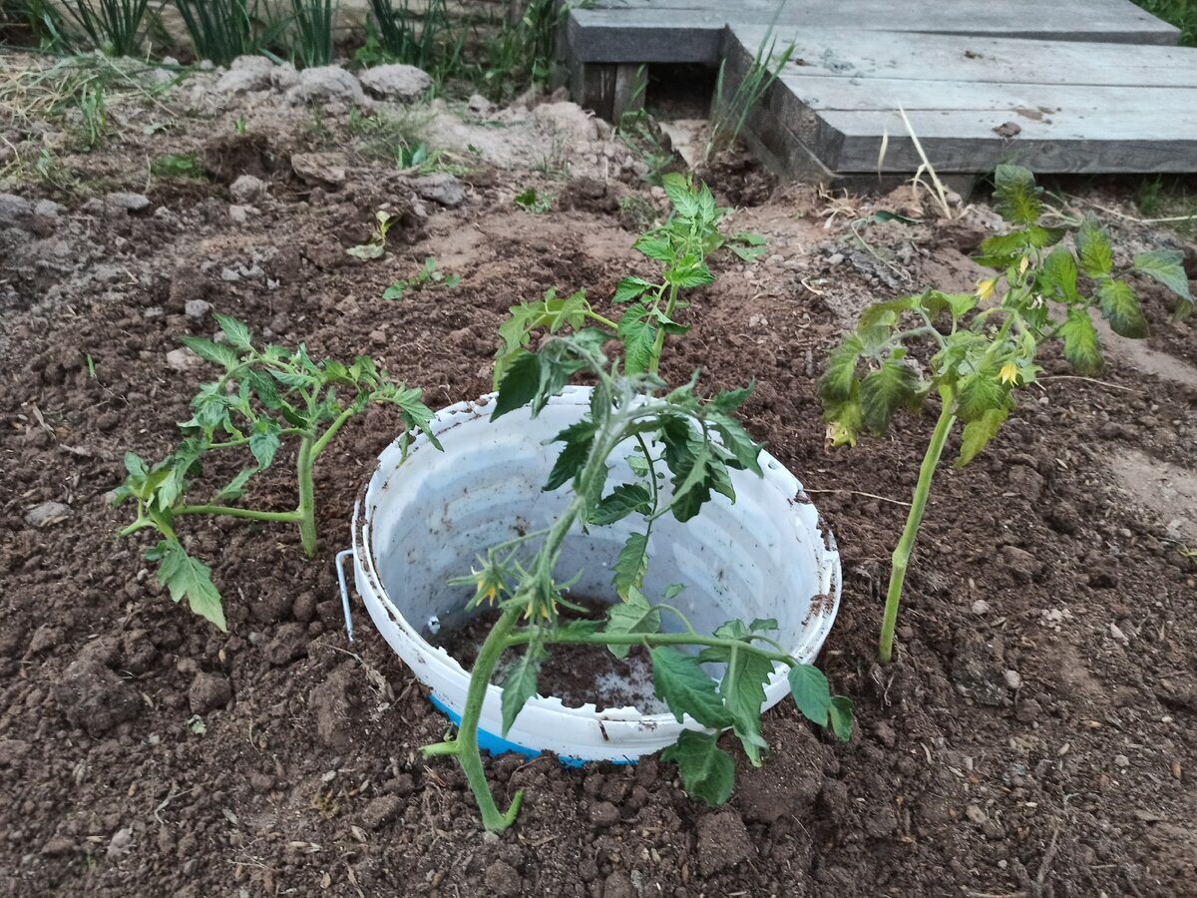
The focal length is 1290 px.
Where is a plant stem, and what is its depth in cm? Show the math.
Position in the image: (914, 527)
Opposite edges: (882, 664), (950, 397)
Size in the image = √((950 - 882)² + (664 - 397)²) = 276 px
Real size ≈ 16.0 cm
Depth = focal length × real size / size in the image = 1290 × 16.0 / 276 = 74.8 cm
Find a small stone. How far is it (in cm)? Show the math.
Position in the image: (325, 86)
Opposite edges: (291, 88), (360, 86)
Size in the image = √((360 - 291)² + (88 - 86)²) = 69 px
Real size ≈ 7.1 cm
Depth = focal length × real size / size in the image = 1290 × 7.1 / 69 = 132.7 cm
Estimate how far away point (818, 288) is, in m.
1.104
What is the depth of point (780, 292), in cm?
109.8
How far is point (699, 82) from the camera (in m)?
1.526
